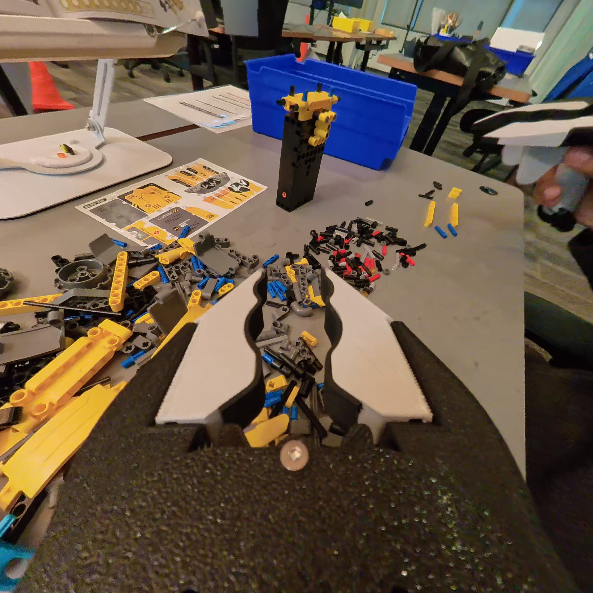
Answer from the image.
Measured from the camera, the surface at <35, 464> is 13 cm away.
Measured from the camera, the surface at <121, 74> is 290 cm away.
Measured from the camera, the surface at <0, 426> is 13 cm away.
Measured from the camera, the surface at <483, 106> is 379 cm away.
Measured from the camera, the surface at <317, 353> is 21 cm away.
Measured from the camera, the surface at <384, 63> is 135 cm away.
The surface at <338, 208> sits 36 cm from the camera.
